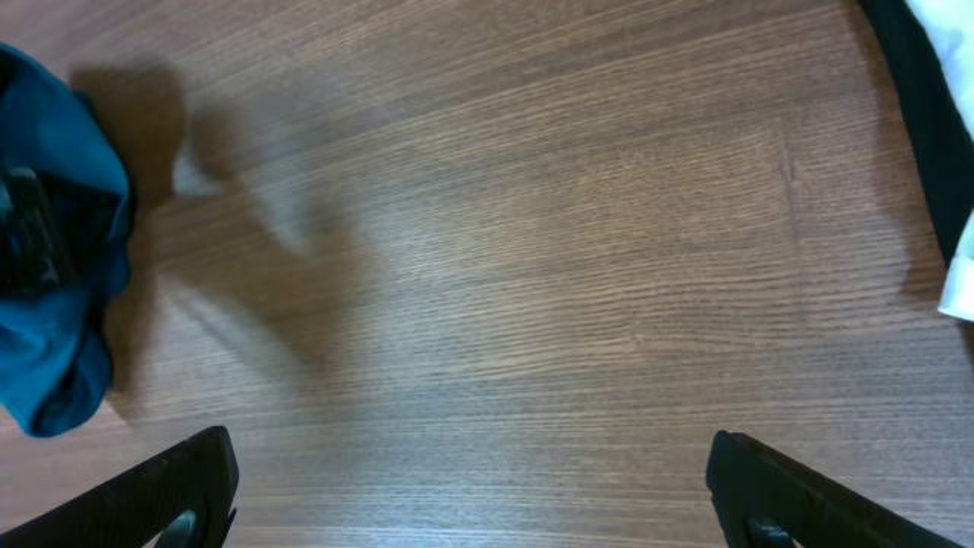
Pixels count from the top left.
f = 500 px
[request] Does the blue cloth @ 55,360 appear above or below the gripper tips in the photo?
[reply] above
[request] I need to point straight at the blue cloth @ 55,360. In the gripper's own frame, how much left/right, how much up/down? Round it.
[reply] 27 cm left, 11 cm down
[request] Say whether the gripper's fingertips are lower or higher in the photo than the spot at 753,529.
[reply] higher
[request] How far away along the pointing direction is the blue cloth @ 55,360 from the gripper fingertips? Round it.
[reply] 19 cm
